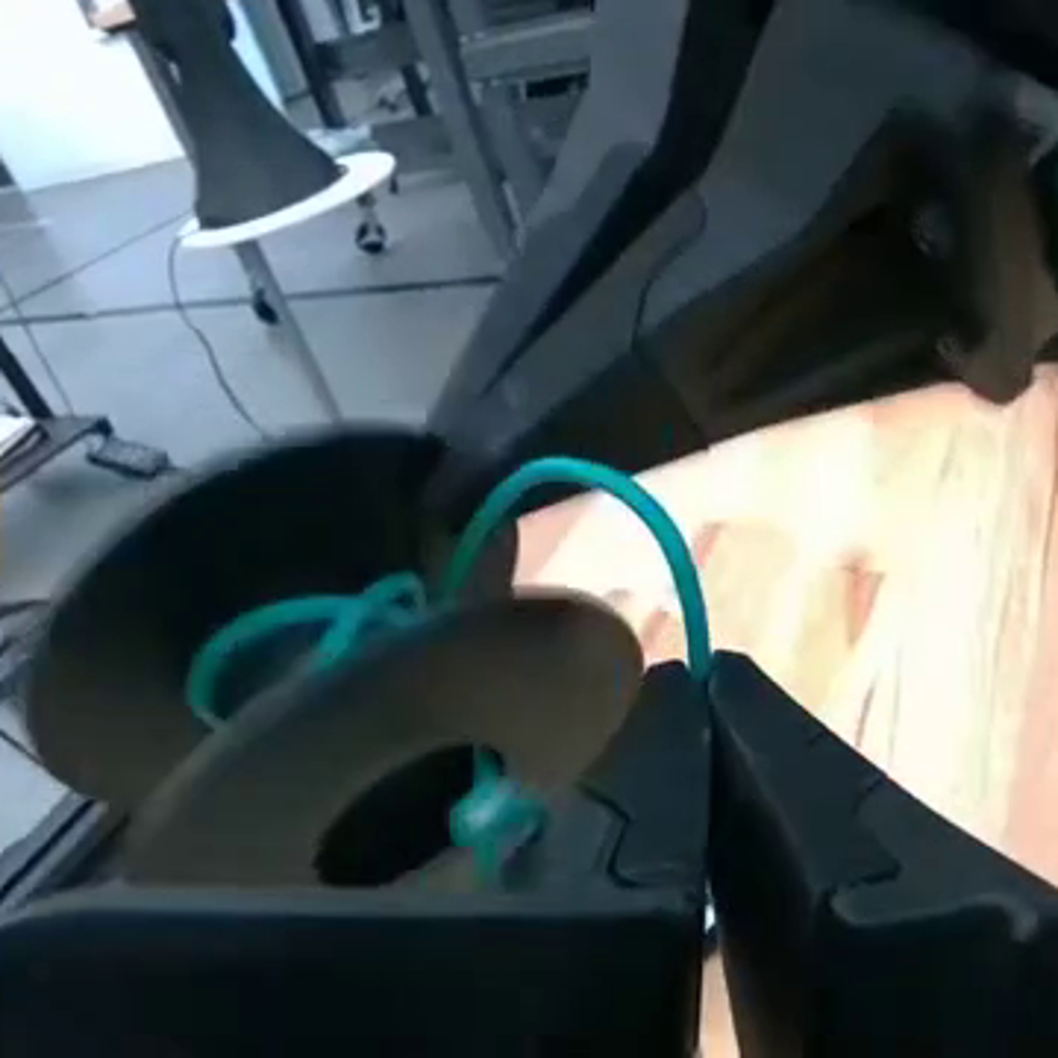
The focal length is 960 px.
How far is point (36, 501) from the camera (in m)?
2.508
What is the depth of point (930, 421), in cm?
40.9
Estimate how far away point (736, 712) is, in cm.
8.8
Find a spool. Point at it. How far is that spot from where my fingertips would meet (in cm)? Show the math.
Where the fingertips would meet: at (710, 705), depth ≈ 11.0 cm
Spool: at (304, 518), depth ≈ 11.1 cm
Ahead = object depth - fingertip depth = 11.1 - 11.0 = 0.1 cm
Right of the fingertips ≈ -4.7 cm
Down from the fingertips ≈ -2.1 cm
Distance = √(ahead² + right² + down²) = √(0.1² + (-4.7)² + (-2.1)²) = 5.1 cm
